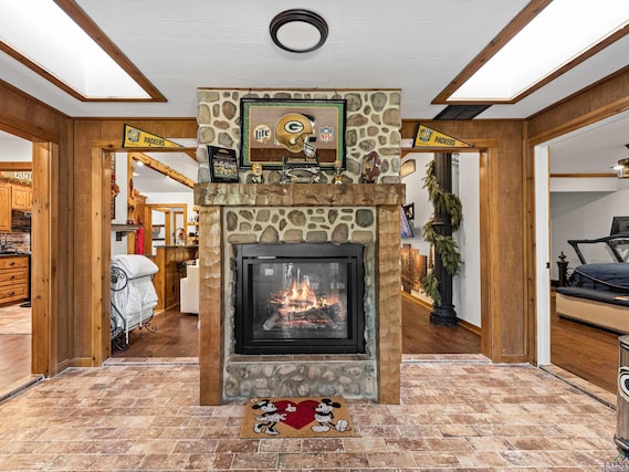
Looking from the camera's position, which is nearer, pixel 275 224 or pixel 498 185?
pixel 275 224

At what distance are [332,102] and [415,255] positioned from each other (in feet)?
15.8

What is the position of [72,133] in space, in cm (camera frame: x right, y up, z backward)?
(-228, 97, -337)

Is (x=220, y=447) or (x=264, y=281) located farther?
(x=264, y=281)

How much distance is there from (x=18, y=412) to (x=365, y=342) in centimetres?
252

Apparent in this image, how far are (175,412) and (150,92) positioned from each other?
93.4 inches

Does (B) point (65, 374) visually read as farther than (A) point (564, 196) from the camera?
No

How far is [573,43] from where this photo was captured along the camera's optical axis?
2.44 meters

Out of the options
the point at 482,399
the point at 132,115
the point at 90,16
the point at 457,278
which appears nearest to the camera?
the point at 90,16

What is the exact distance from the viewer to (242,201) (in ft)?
8.42

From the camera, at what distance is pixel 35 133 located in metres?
2.93

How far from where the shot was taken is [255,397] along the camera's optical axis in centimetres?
274

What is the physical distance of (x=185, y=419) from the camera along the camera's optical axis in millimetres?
2427

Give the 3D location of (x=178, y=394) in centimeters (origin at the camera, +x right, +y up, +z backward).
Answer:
(-106, -123, -282)

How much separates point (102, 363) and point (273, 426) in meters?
2.07

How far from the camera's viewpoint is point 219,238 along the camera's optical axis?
268 cm

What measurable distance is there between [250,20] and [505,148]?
108 inches

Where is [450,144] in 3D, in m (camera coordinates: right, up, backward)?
(1.29, 0.87, -3.54)

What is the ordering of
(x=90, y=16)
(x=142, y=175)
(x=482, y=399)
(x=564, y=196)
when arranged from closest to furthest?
1. (x=90, y=16)
2. (x=482, y=399)
3. (x=142, y=175)
4. (x=564, y=196)

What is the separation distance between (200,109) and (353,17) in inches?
54.8

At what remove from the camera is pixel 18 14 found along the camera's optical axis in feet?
7.01

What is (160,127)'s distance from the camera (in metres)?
3.41

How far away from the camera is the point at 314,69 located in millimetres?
2545
